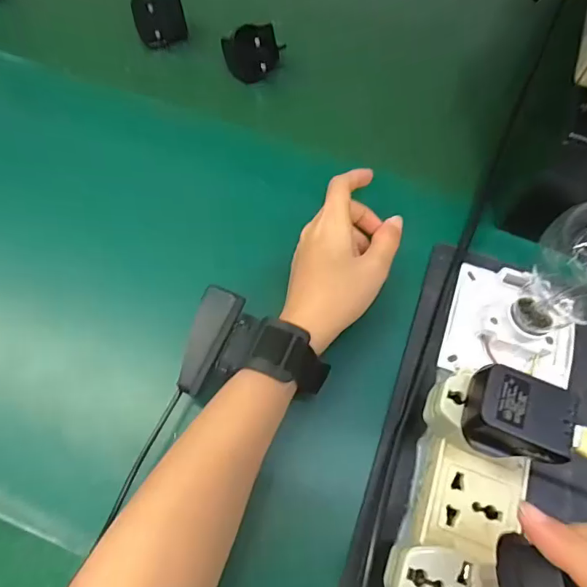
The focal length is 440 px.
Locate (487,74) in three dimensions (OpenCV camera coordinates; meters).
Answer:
(0.190, -0.214, 0.431)

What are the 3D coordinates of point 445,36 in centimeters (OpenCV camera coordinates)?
(15.4, -26.2, 44.8)

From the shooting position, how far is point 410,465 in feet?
0.931

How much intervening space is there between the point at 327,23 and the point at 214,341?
38.5cm

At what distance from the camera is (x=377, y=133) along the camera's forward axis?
486 millimetres

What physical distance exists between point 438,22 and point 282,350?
1.292ft

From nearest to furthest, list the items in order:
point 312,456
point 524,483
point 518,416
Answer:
point 518,416, point 524,483, point 312,456

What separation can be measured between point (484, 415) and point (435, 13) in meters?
0.417

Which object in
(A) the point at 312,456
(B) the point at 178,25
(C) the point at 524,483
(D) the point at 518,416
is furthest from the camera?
(B) the point at 178,25

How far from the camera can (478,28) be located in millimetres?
432

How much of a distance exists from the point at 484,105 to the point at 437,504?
1.213 feet

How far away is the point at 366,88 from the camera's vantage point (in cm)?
48.2

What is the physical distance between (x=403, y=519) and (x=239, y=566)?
0.104m

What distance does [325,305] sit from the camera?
0.277 m

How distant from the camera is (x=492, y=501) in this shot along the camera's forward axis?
251 mm

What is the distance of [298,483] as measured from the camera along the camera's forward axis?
11.92 inches

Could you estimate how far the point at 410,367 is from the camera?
0.314 meters

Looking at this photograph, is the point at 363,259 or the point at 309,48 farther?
the point at 309,48

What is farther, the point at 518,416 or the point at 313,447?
the point at 313,447

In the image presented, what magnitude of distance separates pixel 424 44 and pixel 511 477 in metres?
0.417

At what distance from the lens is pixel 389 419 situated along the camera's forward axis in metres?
0.298

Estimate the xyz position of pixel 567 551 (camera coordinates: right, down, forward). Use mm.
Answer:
(98, 93, 158)

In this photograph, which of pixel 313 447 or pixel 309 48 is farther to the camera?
pixel 309 48
